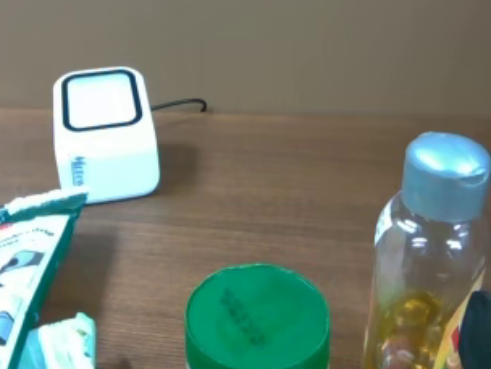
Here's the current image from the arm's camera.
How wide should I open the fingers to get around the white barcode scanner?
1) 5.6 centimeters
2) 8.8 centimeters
2
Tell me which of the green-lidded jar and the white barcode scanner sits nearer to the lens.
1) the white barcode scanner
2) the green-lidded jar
2
